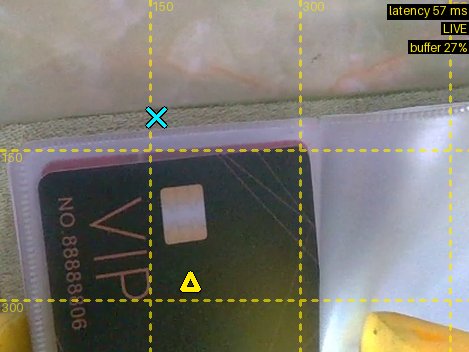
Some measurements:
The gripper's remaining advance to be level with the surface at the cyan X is 2.4 centimeters.
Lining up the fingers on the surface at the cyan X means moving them 0.9 centimeters to the left and 3.3 centimeters up.
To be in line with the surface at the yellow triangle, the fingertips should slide 0.1 centimeters to the left.
